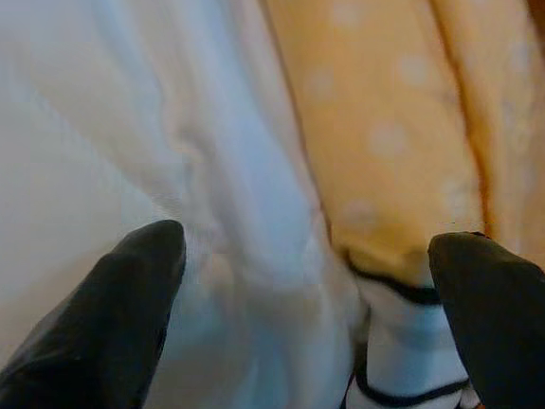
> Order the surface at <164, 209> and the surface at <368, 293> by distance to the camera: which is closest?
surface at <164, 209>
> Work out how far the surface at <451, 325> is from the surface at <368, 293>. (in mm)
43
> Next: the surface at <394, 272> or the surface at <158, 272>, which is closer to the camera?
surface at <158, 272>
